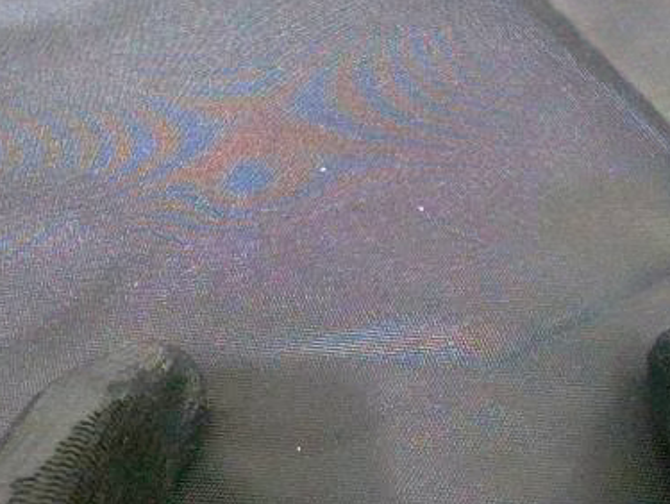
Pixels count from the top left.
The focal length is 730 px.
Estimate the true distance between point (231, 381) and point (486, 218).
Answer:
The distance separating point (231, 381) and point (486, 218) is roughly 51 millimeters.
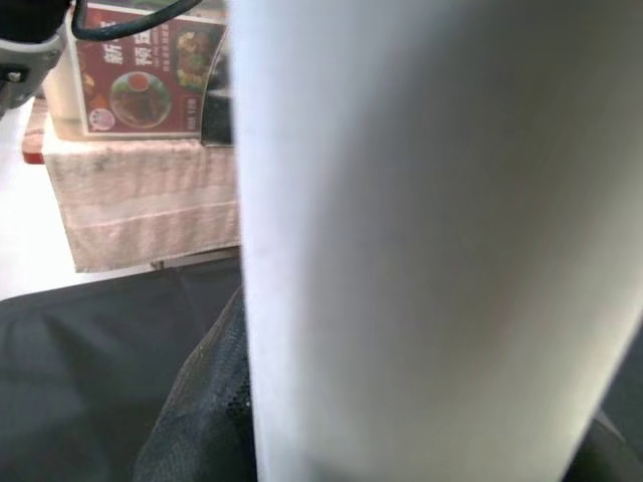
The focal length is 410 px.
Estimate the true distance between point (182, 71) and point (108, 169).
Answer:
The distance separating point (182, 71) and point (108, 169) is roughly 182 millimeters.
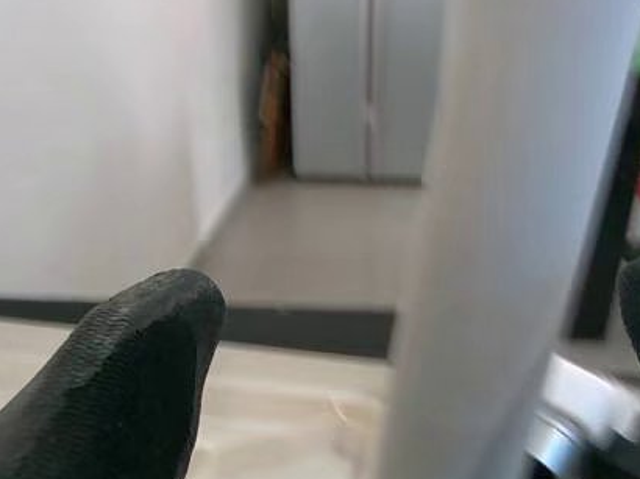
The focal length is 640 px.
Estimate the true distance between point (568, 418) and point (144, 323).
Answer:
The distance separating point (568, 418) and point (144, 323) is roughly 204 millimeters.
